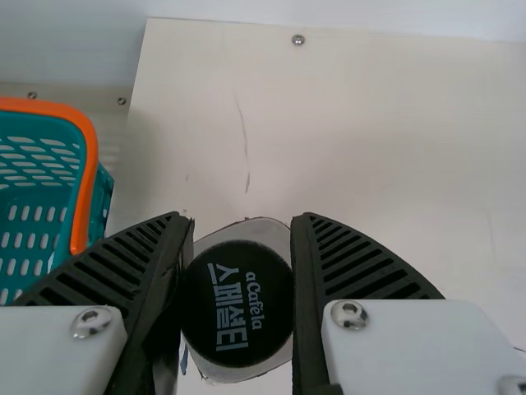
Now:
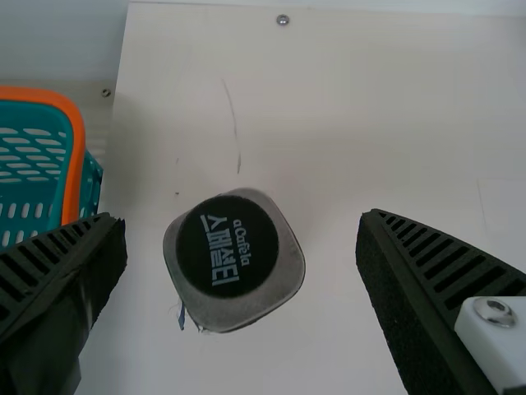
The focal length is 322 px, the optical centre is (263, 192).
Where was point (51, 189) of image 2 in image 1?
[64, 194]
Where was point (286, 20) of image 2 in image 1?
[301, 41]
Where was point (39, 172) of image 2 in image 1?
[53, 178]
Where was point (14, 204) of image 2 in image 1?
[27, 207]
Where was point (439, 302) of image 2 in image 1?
on the gripper
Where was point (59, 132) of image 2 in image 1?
[73, 144]
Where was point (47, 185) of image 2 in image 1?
[60, 190]
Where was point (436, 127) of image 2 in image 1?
[449, 154]
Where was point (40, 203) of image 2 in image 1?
[52, 207]
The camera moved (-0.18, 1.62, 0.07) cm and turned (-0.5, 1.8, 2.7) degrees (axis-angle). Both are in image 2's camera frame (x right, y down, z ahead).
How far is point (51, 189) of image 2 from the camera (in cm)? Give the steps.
Match in image 1: (64, 194)
Lens distortion: small
With the camera's turn undone = (64, 194) rotated by (0.5, -1.8, -2.7) degrees = (50, 201)
Shift in y = 201 - 189 = 12 px
Pixels from centre = 201 - 192 = 9 px
Depth = (focal length * move down - pixels from centre * move ahead) / shift = (322 * 1.62 - 9 * 0.07) / 12 = (521.64 - 0.63) / 12 = 521.01 / 12 = 43.4 cm
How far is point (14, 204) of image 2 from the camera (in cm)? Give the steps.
Match in image 1: (27, 207)
Lens distortion: small
With the camera's turn undone = (27, 207) rotated by (0.5, -1.8, -2.7) degrees = (12, 216)
Shift in y = 216 - 204 = 12 px
Pixels from centre = 216 - 192 = 24 px
Depth = (focal length * move down - pixels from centre * move ahead) / shift = (322 * 1.62 - 24 * 0.07) / 12 = (521.64 - 1.68) / 12 = 519.96 / 12 = 43.3 cm
